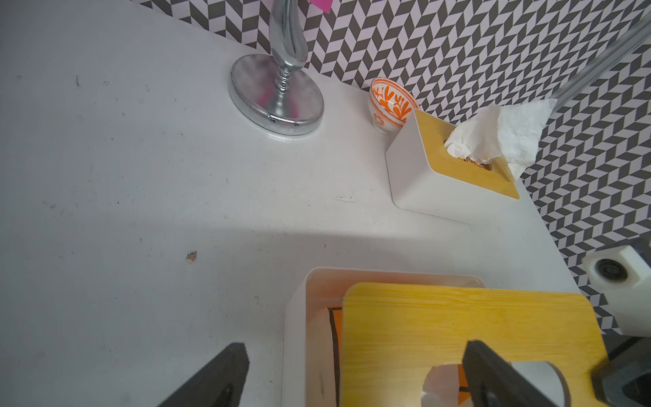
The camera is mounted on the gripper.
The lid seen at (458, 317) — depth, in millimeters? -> 160 millimeters
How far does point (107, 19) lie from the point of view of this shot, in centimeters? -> 31.9 centimeters
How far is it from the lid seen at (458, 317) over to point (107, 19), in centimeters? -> 54.8 centimeters
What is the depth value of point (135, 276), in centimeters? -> 20.8 centimeters
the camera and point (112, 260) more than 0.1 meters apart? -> Yes
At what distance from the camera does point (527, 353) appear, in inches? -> 6.5 inches
